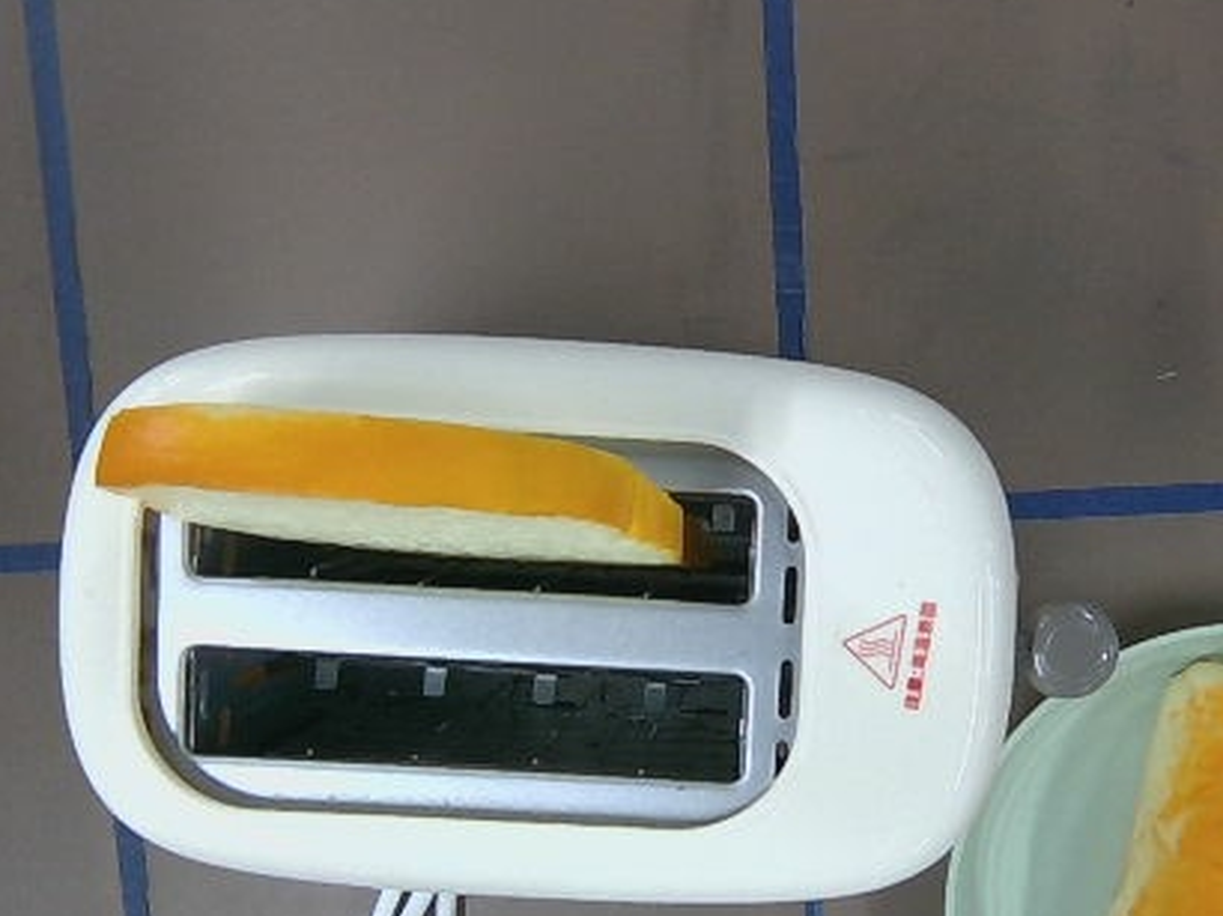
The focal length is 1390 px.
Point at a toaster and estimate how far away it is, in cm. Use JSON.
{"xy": [762, 723], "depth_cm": 32.2}
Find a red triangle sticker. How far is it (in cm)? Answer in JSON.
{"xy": [875, 648], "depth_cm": 31.7}
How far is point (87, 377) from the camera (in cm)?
47.5
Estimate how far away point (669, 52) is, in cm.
46.0
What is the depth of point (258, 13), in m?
0.46
